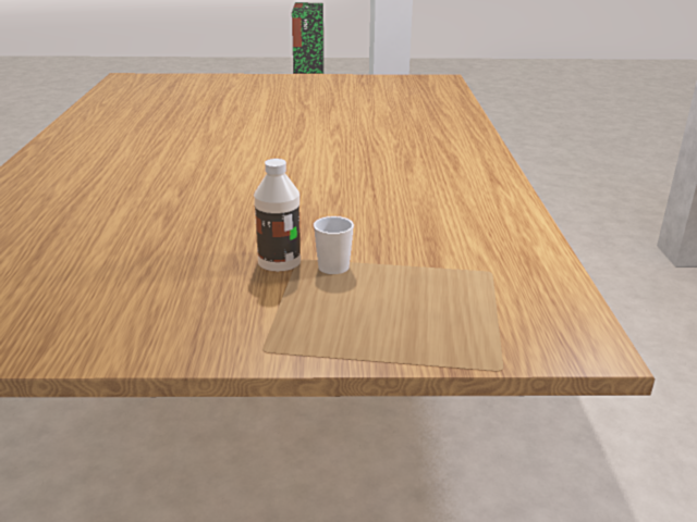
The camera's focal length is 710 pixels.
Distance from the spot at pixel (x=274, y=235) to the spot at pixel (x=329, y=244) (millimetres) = 82
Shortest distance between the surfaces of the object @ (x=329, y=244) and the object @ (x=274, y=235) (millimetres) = 24
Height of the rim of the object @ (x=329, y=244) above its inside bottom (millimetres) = 62
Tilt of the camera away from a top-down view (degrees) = 62
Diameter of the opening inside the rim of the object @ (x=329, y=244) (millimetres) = 55
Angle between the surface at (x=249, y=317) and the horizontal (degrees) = 0
